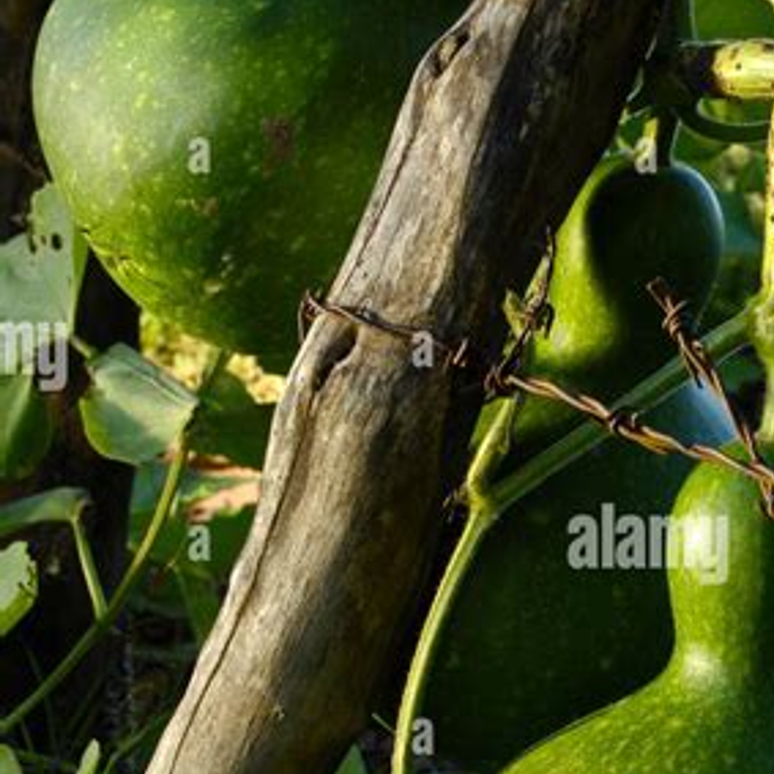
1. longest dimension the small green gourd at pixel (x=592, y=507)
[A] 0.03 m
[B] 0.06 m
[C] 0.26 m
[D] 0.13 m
C
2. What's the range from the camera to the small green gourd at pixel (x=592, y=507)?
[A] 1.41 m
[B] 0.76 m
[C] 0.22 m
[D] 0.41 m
A
